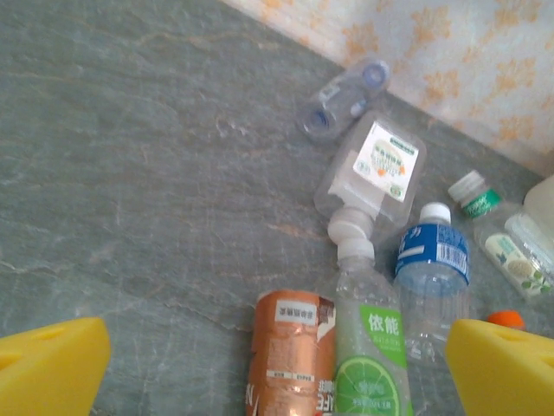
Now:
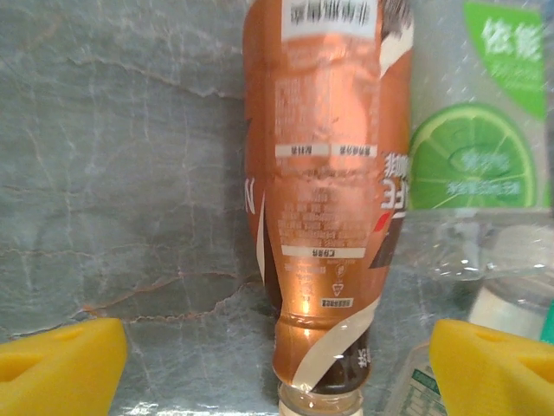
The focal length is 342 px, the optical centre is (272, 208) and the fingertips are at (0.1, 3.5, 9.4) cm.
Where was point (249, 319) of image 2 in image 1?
out of view
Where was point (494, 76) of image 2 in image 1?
[375, 342]
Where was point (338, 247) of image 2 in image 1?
out of view
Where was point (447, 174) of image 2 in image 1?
[352, 393]
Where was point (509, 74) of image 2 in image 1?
[382, 341]
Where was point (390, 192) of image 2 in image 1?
[321, 401]
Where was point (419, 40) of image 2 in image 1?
[339, 319]
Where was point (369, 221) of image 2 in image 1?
out of view
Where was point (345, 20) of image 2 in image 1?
[302, 317]
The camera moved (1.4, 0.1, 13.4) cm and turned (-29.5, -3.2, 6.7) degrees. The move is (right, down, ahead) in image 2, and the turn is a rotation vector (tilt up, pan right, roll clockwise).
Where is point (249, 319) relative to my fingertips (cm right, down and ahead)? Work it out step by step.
In image 1: out of view, so can't triangulate
Depth ≈ 14.6 cm
Right of the camera = (x − centre x) × depth ÷ focal length = (249 − 272) × 14.6 ÷ 342 = -1.0 cm
Down from the camera = (y − centre y) × depth ÷ focal length = (319 − 208) × 14.6 ÷ 342 = 4.7 cm
Offset = (right, down, depth) − fingertips = (-1.0, 4.7, 14.6) − (0.1, 3.5, 9.4) = (-1.1, 1.2, 5.2) cm
Would closing now pinch that exact spot? no
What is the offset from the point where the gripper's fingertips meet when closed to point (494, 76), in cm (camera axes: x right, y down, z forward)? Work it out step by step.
In image 1: (375, 342)
Lens distortion: small
Without the rotation = (375, 342) rotated by (29.5, 3.2, -6.7) degrees = (395, 147)
Parallax in x = 395 − 494 = -99 px
Pixels from centre = 395 − 272 = 123 px
Depth = (focal length × move right − pixels from centre × move ahead) ÷ parallax = (342 × 1.4 − 123 × 13.4) ÷ (-99) = (478.8 − 1648.2) ÷ (-99) = -1169.4 ÷ (-99) = 11.8 cm
Right of the camera = (x − centre x) × depth ÷ focal length = (494 − 272) × 11.8 ÷ 342 = 7.7 cm
Down from the camera = (y − centre y) × depth ÷ focal length = (76 − 208) × 11.8 ÷ 342 = -4.6 cm
Offset = (right, down, depth) − fingertips = (7.7, -4.6, 11.8) − (0.1, 3.5, 9.4) = (7.6, -8.1, 2.4) cm
Would closing now pinch that exact spot? no
